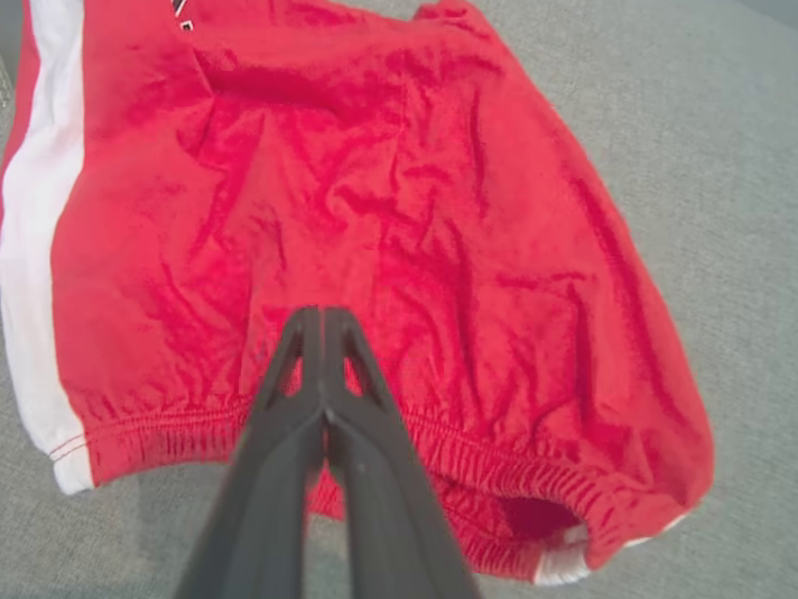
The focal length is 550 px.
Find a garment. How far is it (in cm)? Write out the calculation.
Position in the image: (288, 150)
Edges: (3, 174), (660, 300)
Span in the image = √((660 - 3)² + (300 - 174)²) = 669 px
True span ≈ 24.9 cm
Depth = focal length · true span / span in the image = 550 · 24.9 / 669 = 20.5 cm
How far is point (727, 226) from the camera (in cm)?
25.0
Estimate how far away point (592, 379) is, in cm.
18.5
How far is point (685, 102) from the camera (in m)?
0.276
